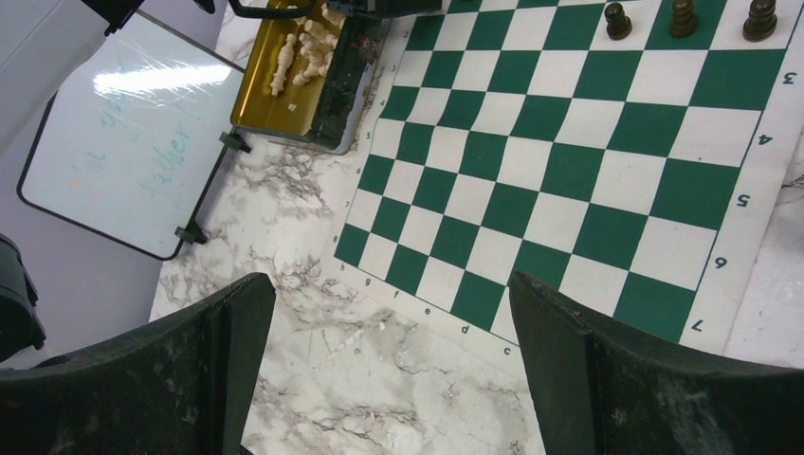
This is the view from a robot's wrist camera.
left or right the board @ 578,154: Right
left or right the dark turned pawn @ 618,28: Right
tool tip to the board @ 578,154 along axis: 147 millimetres
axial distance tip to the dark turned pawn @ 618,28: 207 millimetres
